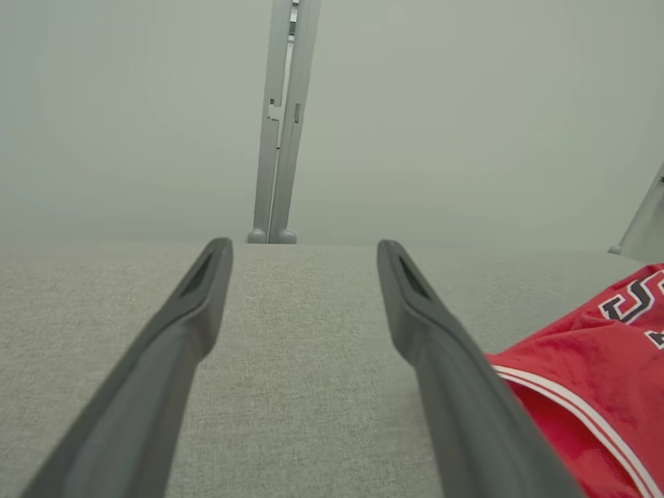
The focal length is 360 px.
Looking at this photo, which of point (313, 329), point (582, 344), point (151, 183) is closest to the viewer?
point (582, 344)

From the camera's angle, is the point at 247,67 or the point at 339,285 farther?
the point at 247,67

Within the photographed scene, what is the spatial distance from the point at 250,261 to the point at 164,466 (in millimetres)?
345

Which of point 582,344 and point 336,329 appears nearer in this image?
point 582,344

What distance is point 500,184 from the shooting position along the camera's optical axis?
868mm

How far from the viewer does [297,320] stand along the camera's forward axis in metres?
0.320

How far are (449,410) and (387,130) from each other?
72.0 cm

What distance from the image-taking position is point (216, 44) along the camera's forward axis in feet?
1.877

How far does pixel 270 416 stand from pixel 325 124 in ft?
1.883

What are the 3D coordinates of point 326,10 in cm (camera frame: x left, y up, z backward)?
(0.8, 40.7, -59.4)

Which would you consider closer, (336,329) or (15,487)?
(15,487)

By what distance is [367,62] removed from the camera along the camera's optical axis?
2.147 feet

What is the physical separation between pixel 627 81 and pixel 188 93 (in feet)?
3.079

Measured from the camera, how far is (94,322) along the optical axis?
0.892ft

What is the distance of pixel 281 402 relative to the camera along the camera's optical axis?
0.245 m

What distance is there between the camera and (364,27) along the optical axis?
2.049 ft

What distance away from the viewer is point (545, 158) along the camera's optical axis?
0.868 meters

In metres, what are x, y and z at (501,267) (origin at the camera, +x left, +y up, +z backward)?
(-0.223, -0.024, -0.506)

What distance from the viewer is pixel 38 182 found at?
1.937 feet

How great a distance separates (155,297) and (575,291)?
1.586 ft

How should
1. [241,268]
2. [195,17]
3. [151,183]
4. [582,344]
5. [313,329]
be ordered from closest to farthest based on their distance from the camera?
[582,344]
[313,329]
[241,268]
[195,17]
[151,183]

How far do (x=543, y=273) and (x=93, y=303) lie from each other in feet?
1.749

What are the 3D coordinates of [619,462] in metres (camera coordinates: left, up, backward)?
(-0.163, -0.121, -0.219)
